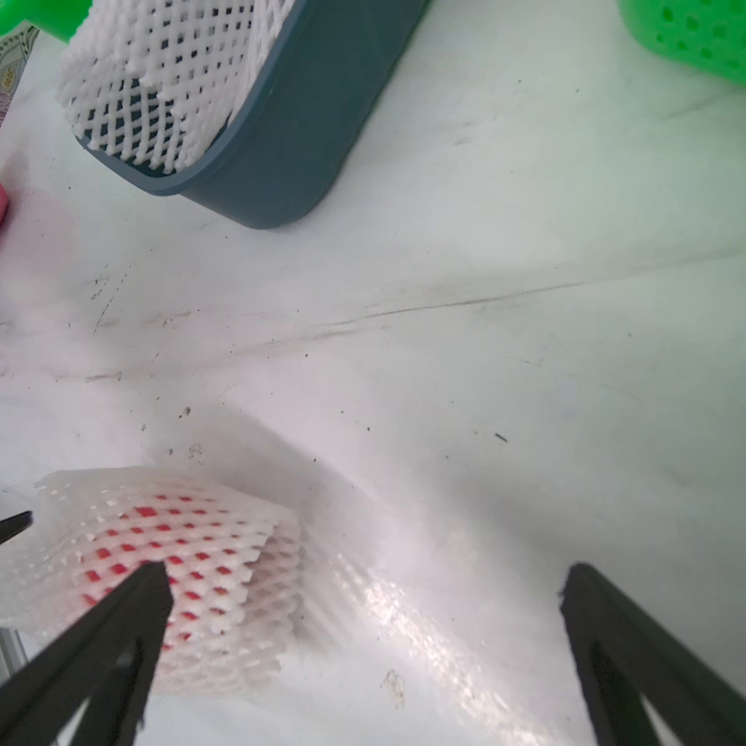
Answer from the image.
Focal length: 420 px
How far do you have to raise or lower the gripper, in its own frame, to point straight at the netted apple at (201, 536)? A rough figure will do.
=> 4cm down
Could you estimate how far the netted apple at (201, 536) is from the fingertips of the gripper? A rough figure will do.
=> 9cm
